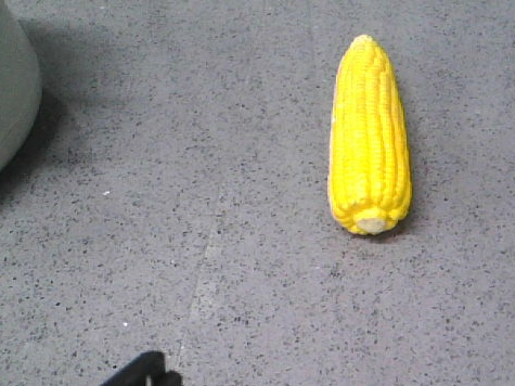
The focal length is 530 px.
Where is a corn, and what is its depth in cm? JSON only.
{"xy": [369, 181], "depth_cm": 31.2}
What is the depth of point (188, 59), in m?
0.457
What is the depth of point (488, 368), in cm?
28.7
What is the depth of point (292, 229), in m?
0.346
